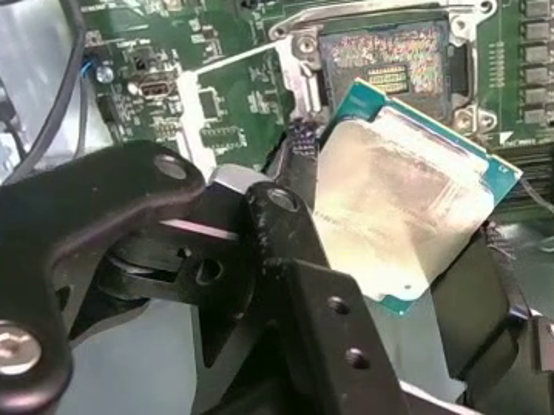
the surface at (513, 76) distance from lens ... 284 mm.
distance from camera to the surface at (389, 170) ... 137 mm.
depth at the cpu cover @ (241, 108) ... 311 mm.
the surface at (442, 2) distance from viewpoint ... 269 mm.
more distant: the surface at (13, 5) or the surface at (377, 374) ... The surface at (13, 5).
